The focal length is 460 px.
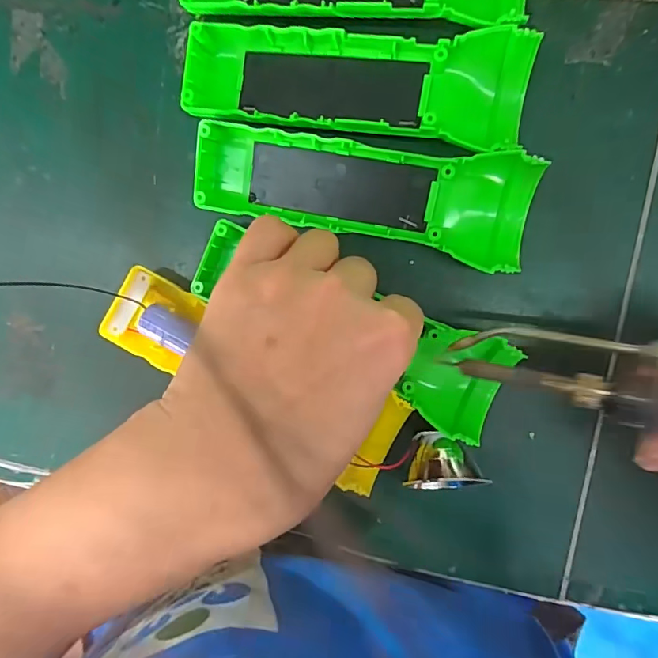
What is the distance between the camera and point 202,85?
0.232 metres

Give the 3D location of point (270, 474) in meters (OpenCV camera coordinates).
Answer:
(-0.018, 0.044, 0.139)

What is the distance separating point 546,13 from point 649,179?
92 millimetres

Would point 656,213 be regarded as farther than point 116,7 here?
No

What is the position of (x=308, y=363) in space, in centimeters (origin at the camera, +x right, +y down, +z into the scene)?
(-0.7, 1.1, 14.7)

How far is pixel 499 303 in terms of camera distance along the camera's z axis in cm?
23.5

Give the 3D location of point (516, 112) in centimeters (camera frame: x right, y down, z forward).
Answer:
(8.8, -10.2, 21.9)

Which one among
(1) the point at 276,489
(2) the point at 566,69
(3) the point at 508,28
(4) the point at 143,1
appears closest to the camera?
(1) the point at 276,489

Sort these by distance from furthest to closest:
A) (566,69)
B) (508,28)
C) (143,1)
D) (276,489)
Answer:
(143,1)
(566,69)
(508,28)
(276,489)

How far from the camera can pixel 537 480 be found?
24.1 centimetres

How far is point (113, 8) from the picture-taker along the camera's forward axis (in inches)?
9.74

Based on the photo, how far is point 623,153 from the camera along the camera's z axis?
8.63 inches

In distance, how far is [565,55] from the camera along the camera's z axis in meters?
0.219

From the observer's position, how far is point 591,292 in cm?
22.8

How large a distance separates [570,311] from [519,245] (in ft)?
0.136

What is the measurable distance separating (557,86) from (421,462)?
191 mm

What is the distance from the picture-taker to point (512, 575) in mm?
247

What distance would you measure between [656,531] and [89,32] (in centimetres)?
41.3

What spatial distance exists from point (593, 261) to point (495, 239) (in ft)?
0.162

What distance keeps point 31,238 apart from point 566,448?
1.027 ft

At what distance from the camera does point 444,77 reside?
8.66 inches

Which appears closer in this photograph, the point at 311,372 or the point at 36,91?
the point at 311,372

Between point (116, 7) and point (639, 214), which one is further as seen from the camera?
point (116, 7)
